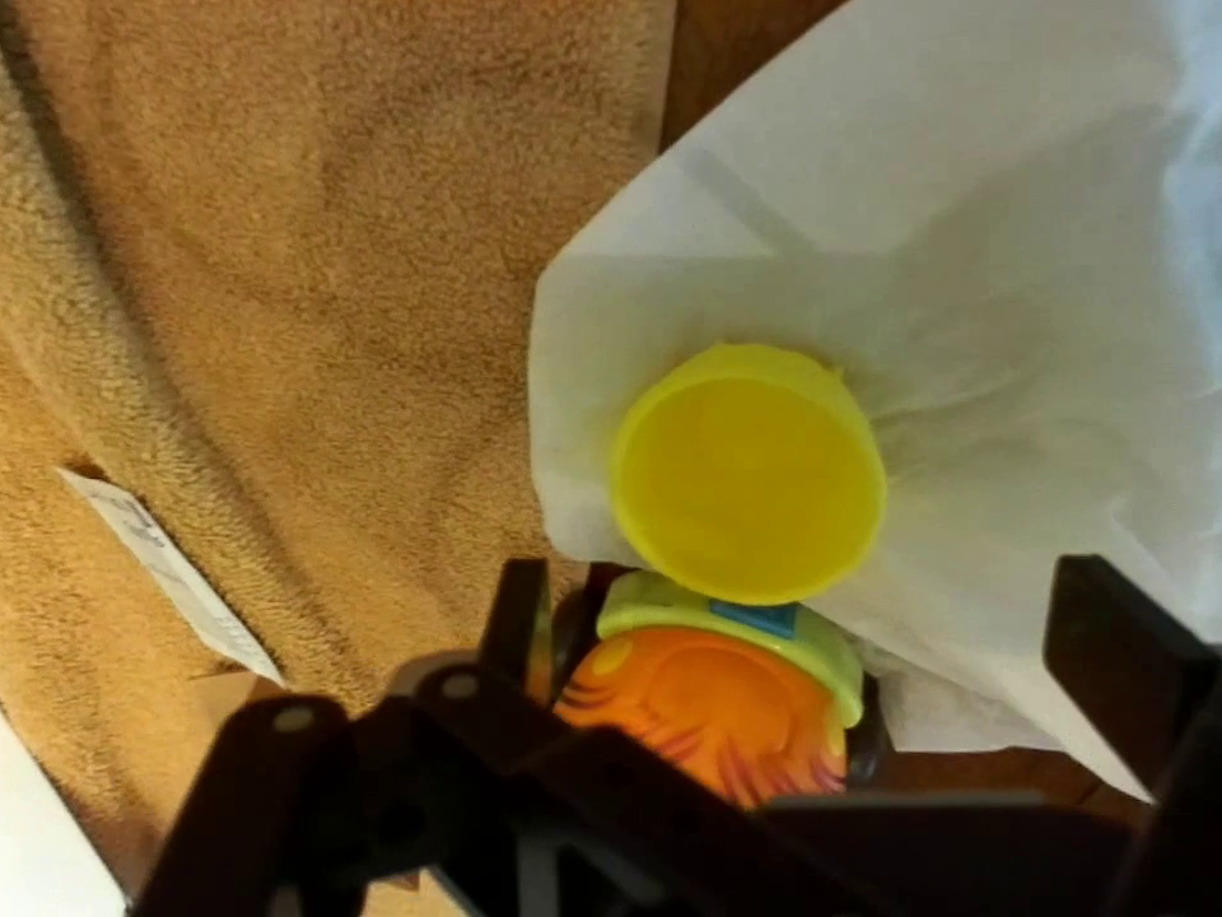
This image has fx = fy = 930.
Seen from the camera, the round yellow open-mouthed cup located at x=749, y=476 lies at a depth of 20 centimeters.
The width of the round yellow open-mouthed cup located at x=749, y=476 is 6 centimeters.
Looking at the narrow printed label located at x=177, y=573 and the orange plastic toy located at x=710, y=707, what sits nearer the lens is the orange plastic toy.
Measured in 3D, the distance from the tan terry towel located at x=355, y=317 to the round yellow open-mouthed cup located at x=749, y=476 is 11 centimeters.
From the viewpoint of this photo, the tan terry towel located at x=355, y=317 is 24 centimeters away.
